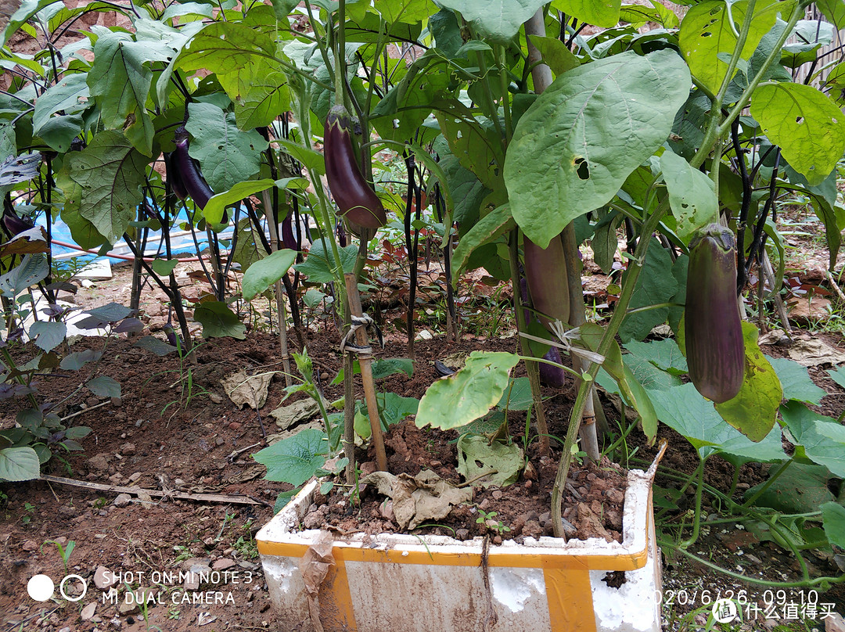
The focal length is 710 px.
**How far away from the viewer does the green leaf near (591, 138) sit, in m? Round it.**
0.67

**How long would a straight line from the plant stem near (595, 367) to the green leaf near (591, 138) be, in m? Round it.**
0.26

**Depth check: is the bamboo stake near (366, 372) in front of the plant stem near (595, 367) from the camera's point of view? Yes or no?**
no

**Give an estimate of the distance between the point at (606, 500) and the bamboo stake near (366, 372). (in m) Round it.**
0.36

